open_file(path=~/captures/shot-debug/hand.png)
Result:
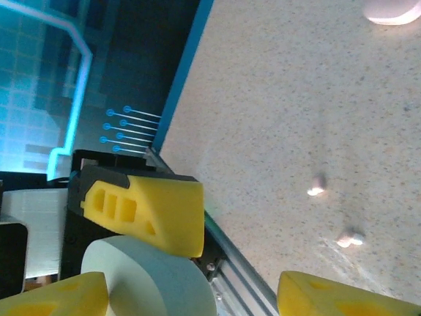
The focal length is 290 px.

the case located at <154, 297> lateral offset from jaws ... left by 11 mm
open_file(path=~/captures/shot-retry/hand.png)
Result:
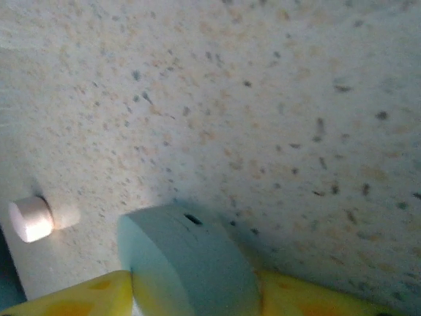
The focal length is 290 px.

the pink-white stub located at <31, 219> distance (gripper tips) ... 208 mm
